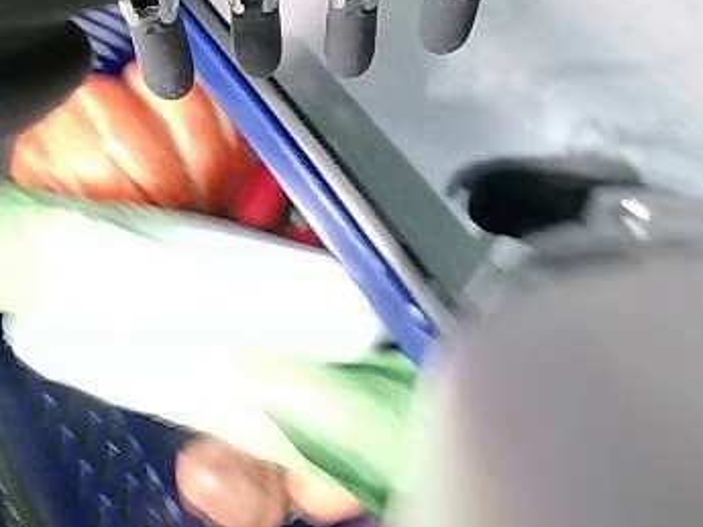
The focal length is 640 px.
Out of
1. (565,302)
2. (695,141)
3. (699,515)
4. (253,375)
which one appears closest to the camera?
(699,515)

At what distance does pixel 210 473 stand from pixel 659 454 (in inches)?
17.51

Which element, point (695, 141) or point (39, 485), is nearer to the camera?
point (39, 485)

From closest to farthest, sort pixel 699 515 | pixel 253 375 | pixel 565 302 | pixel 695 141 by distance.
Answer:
pixel 699 515 → pixel 565 302 → pixel 253 375 → pixel 695 141

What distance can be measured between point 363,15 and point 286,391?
0.331 meters

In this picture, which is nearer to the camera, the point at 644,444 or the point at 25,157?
the point at 644,444

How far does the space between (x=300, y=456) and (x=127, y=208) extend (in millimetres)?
215

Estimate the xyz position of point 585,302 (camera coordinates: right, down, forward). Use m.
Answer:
(0.073, 0.012, 0.213)

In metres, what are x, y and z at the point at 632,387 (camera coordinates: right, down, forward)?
(0.075, 0.033, 0.186)

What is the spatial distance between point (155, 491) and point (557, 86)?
554 millimetres

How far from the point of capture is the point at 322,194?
0.376 metres

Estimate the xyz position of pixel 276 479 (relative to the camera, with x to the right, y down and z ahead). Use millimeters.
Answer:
(-65, 180, 555)

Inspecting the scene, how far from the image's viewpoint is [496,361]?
0.212m

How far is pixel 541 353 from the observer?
0.205 meters

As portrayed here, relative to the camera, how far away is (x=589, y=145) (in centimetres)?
69.3

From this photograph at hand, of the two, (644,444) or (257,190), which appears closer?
(644,444)

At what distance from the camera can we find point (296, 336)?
43.7 centimetres

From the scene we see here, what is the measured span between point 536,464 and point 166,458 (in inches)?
17.33

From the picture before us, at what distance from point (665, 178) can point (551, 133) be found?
11.6cm

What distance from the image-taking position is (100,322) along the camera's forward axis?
45.1 centimetres

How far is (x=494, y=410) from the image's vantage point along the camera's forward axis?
200 mm

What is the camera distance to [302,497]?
0.542 metres

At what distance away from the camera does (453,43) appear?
0.177 m
